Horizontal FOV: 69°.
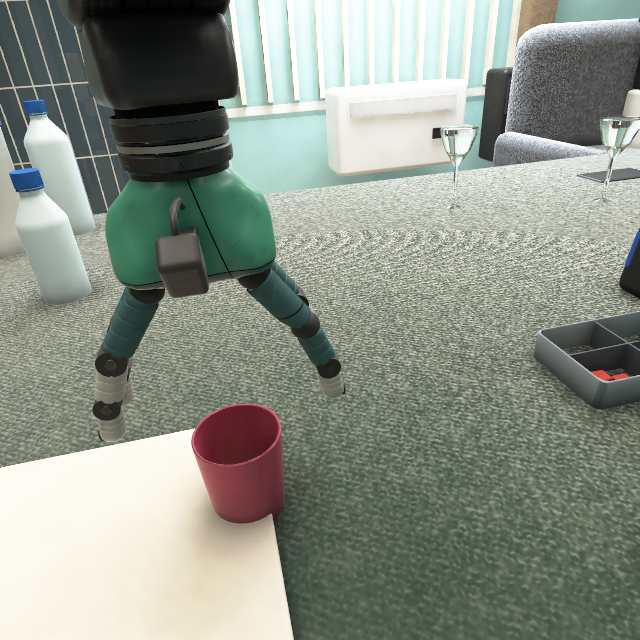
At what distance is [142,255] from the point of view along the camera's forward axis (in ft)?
0.799

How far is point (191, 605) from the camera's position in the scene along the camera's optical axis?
317mm

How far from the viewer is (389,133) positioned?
277.4 centimetres

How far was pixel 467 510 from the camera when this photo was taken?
38.3 cm

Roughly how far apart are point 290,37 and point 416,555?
303.4cm

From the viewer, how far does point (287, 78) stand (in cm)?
288.7

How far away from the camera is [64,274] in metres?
0.758

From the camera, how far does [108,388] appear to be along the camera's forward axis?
27.8 centimetres

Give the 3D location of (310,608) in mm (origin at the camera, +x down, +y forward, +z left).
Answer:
(200, 322, 7)

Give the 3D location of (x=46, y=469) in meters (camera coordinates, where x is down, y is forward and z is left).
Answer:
(0.140, 0.435, 0.256)

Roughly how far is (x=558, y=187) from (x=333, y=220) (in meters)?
0.617

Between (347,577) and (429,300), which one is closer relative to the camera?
(347,577)

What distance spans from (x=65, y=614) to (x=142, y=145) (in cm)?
31.2

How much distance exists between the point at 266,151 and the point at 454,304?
2.663 meters

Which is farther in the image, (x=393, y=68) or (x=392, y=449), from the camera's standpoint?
(x=393, y=68)

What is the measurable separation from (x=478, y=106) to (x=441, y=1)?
2.300 ft

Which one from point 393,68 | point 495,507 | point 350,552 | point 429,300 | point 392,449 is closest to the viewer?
point 350,552

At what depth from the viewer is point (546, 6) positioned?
9.605ft

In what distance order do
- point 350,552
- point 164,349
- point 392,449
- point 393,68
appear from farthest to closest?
point 393,68 > point 164,349 > point 392,449 > point 350,552

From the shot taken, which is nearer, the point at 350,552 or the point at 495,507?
the point at 350,552

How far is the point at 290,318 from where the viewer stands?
0.930 ft

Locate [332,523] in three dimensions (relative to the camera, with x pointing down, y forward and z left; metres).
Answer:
(0.166, 0.380, -0.010)

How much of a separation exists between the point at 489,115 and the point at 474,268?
2.641 meters
